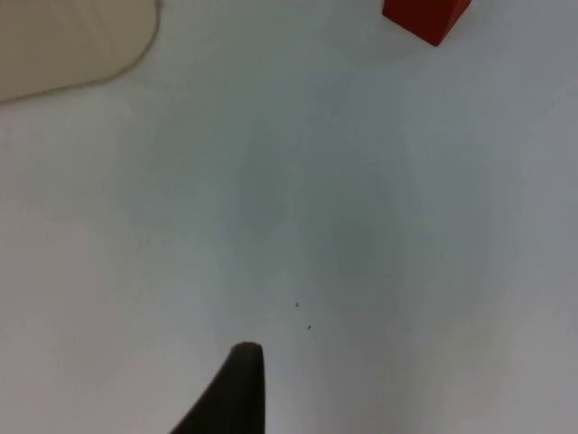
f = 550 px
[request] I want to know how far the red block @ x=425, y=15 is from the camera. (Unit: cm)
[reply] 39.4
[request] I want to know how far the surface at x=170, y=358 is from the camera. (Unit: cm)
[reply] 35.5
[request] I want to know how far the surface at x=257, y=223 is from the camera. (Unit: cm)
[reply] 37.9
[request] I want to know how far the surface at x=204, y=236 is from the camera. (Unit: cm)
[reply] 37.7
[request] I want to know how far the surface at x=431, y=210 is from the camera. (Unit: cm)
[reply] 38.2
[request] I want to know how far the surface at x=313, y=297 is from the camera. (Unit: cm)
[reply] 36.5
